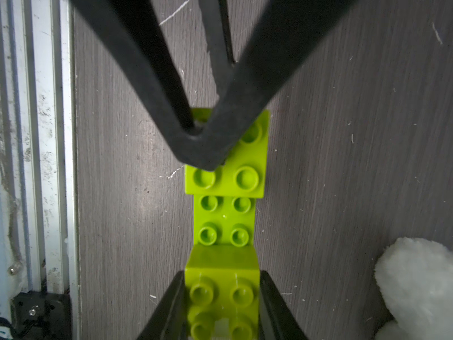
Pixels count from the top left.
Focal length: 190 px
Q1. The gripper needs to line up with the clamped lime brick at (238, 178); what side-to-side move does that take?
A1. Just about 0.4 cm right.

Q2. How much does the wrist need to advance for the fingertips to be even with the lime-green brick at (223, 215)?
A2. 1.3 cm.

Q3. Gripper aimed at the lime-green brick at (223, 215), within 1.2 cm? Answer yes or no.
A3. no

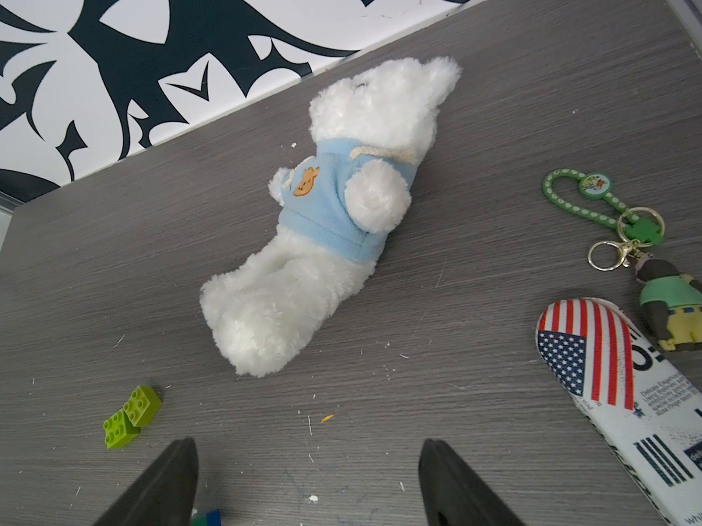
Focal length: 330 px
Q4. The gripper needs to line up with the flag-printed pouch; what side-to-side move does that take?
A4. Just about 19.3 cm right.

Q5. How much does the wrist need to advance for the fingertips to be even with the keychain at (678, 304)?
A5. 12.8 cm.

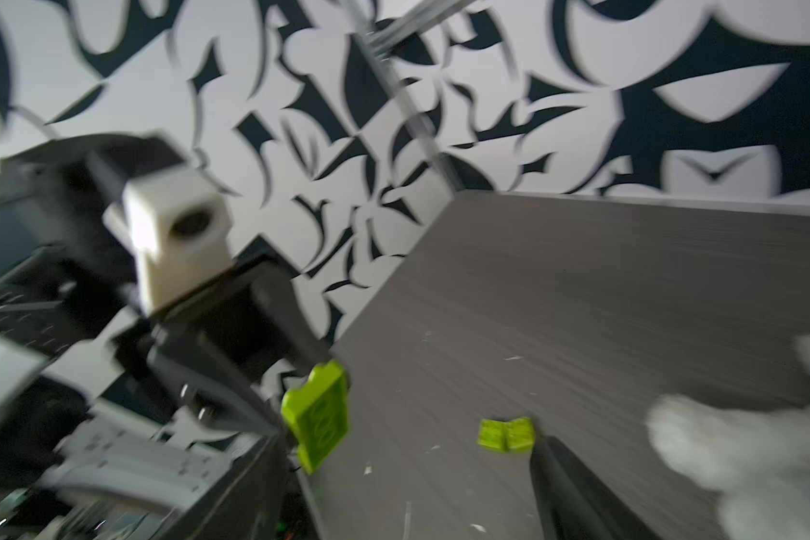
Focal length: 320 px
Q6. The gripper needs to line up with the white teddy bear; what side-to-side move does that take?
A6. Just about 28.9 cm right.

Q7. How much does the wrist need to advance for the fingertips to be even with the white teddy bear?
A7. 9.5 cm.

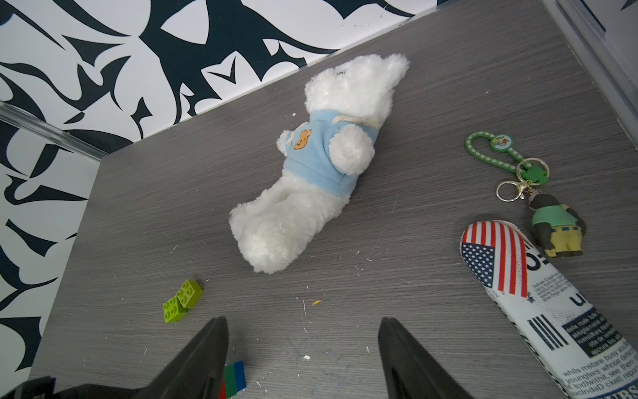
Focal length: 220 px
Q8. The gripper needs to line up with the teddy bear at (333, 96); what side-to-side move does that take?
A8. Just about 3.1 cm right.

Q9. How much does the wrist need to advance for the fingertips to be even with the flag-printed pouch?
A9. 7.9 cm.

